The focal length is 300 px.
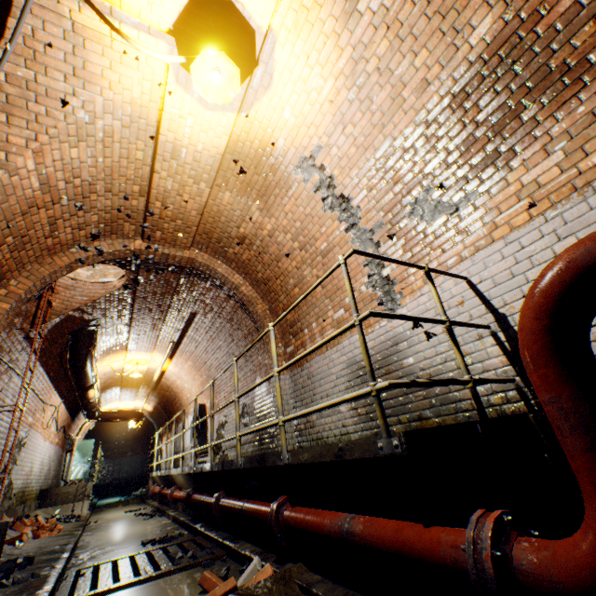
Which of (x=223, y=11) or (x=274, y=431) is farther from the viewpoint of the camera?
(x=274, y=431)

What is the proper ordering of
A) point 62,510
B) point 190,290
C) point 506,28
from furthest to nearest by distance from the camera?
point 62,510 → point 190,290 → point 506,28

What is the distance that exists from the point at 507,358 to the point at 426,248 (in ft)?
4.39

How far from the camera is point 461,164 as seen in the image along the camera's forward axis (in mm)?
2904

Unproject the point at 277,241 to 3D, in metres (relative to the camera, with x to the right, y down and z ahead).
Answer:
(-0.36, -0.98, 5.17)

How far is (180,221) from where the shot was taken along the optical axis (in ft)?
16.9

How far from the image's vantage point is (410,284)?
3395 mm

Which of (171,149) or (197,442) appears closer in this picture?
(171,149)

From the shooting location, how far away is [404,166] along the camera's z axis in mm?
3348

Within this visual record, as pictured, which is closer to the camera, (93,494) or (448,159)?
(448,159)

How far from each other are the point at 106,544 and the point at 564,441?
6928 mm

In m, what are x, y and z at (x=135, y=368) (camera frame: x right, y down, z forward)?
(-6.48, 2.80, 11.88)

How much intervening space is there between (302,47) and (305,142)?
962 millimetres

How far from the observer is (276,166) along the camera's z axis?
4262 millimetres

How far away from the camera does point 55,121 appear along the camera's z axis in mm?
3217

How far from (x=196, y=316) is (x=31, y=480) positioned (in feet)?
20.9

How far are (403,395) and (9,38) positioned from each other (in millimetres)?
5269

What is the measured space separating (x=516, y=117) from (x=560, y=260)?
213 cm

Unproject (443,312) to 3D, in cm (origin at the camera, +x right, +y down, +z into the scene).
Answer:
(115, 11, 236)

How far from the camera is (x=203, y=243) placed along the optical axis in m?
5.84

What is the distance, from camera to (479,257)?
108 inches

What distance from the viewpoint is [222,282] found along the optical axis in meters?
6.68

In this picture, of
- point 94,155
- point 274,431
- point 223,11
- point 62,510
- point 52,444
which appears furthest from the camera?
point 52,444
